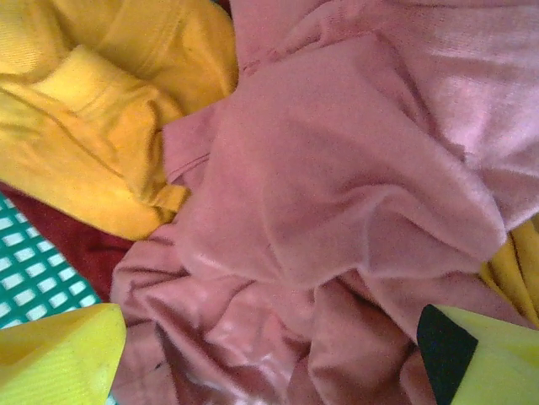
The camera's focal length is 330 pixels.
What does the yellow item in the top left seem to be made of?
Soft fabric
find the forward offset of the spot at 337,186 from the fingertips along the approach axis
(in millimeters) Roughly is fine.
37 millimeters
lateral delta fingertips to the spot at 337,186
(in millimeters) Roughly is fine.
right: 22 millimeters
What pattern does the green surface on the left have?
It has a lattice of crisscrossing strips with rows of small diamond-shaped gaps.
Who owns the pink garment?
Can't tell from the photo
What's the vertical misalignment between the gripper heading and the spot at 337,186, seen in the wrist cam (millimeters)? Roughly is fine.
up: 26 millimeters
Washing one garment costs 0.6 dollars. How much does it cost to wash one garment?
Washing one garment costs 0.6 dollars.
